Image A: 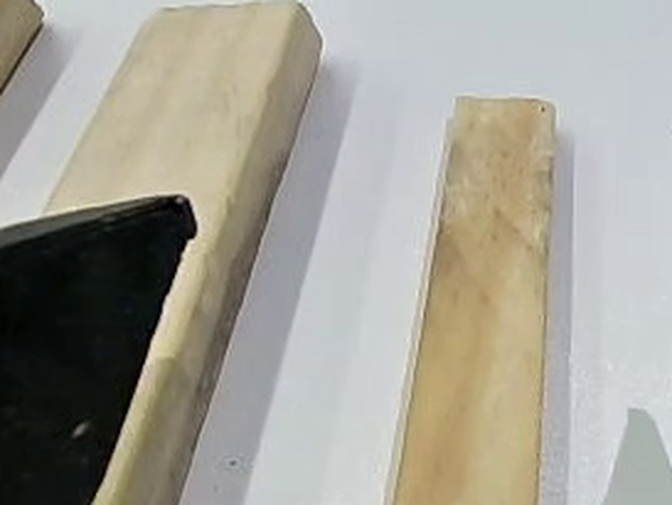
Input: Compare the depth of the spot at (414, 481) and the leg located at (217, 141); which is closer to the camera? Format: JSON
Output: {"answer": "spot at (414, 481)"}
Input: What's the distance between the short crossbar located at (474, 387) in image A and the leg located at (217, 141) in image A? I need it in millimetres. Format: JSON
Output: {"answer_mm": 72}
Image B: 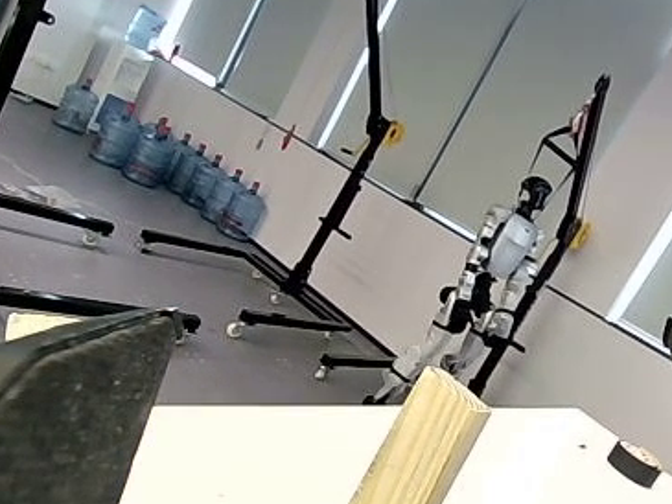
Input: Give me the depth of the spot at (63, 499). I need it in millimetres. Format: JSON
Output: {"answer_mm": 75}
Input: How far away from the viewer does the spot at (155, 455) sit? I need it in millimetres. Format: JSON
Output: {"answer_mm": 504}
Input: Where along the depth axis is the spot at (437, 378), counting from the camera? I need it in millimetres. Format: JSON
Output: {"answer_mm": 216}
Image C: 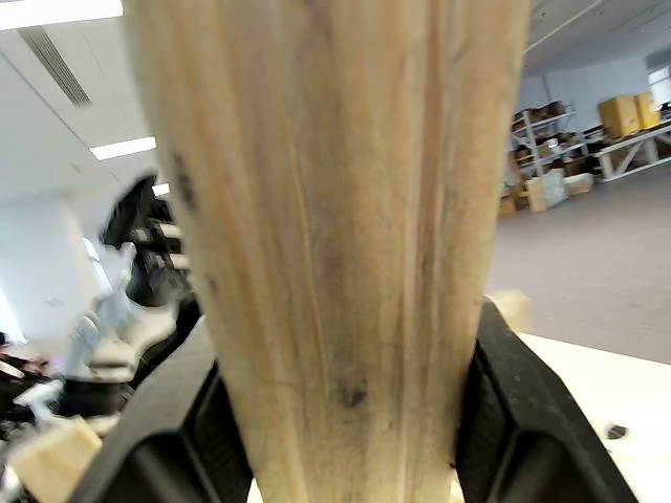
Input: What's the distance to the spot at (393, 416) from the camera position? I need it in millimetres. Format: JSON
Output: {"answer_mm": 62}
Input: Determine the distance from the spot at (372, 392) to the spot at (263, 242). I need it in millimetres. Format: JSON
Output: {"answer_mm": 34}
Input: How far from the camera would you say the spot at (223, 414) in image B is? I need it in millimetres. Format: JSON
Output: {"answer_mm": 611}
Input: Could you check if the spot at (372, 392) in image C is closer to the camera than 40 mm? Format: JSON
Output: {"answer": false}
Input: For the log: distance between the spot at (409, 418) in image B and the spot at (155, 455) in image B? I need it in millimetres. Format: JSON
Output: {"answer_mm": 357}
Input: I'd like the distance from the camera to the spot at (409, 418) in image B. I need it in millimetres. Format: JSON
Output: {"answer_mm": 215}
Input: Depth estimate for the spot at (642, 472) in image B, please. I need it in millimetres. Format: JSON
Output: {"answer_mm": 940}
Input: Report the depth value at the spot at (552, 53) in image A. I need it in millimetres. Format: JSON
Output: {"answer_mm": 194}
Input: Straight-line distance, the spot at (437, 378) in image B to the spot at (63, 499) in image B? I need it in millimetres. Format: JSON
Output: {"answer_mm": 160}
